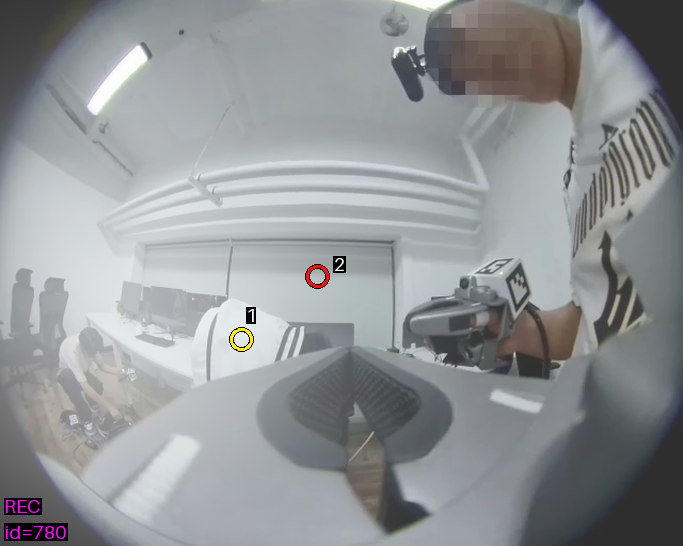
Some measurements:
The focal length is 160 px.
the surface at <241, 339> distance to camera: 0.26 metres.
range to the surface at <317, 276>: 1.57 metres.
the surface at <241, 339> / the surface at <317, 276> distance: 1.31 metres.
